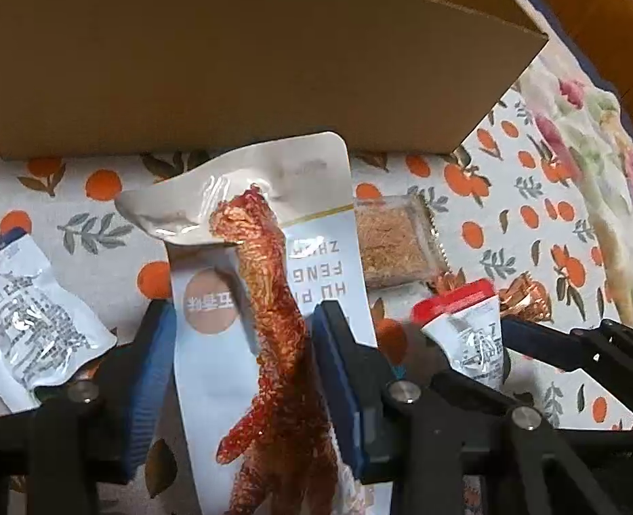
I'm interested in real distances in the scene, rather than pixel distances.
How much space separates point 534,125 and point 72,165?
0.41 metres

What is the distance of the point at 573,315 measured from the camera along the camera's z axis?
28.8cm

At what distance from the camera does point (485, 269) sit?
269 mm

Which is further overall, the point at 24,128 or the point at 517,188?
the point at 517,188

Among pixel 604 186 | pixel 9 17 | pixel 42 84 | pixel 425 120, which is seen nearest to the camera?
pixel 9 17

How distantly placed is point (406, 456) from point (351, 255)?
0.08 metres

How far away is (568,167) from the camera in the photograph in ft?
1.32

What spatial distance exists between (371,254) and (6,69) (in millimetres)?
196

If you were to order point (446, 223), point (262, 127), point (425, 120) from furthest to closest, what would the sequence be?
point (446, 223) → point (425, 120) → point (262, 127)

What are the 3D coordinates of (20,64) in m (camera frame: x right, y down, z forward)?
(-0.121, -0.078, 0.127)

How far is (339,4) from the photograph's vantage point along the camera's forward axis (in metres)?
0.15

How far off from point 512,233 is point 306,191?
226mm

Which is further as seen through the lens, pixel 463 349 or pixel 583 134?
pixel 583 134

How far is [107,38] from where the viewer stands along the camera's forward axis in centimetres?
13.1

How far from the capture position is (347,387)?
0.290 ft

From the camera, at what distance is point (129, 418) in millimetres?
71

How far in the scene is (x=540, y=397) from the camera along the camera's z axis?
244 millimetres

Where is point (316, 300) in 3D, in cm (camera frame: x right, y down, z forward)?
(0.0, 1.3, 12.9)

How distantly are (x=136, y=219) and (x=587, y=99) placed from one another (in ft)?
2.18

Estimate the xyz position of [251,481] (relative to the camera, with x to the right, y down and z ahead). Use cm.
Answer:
(-1.8, 7.2, 11.8)

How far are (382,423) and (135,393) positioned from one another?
0.05 meters

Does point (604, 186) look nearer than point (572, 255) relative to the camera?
No

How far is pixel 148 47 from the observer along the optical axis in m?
0.14
